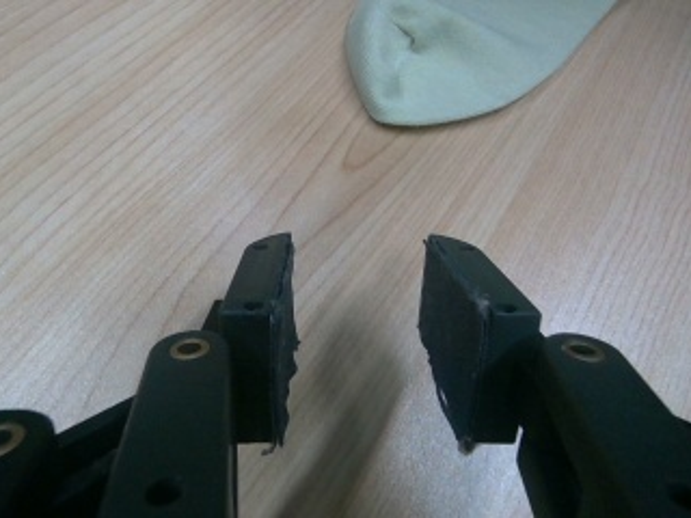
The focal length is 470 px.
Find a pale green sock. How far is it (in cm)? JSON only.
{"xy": [448, 57], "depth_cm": 16.5}
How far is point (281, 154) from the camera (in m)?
0.146
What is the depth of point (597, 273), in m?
0.133
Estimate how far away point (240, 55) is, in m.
0.165
